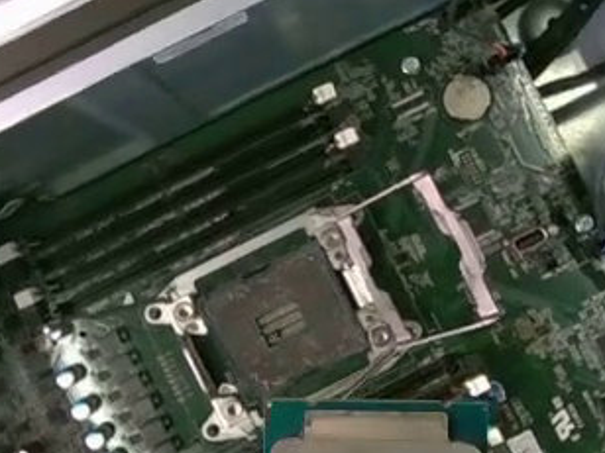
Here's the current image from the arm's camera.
between the point at (423, 193) and the point at (150, 97) which is further from camera
Answer:
The point at (423, 193) is further.
Let me know the depth of the point at (352, 161).
Answer:
It's roughly 320 mm from the lens.
From the point at (150, 97), how far is the point at (360, 110)?
Answer:
Best guess: 105 mm.
what is distance between the point at (586, 232) and the point at (83, 353)
Answer:
Roughly 221 mm.
depth of the point at (586, 232)
Answer:
330 mm from the camera.
Does the gap between the lens and the point at (83, 353) exceed 760 mm? (Y/N)
Answer:
N
How far away does the point at (38, 171) sit from the point where this was shot?
Answer:
That's 303 mm.
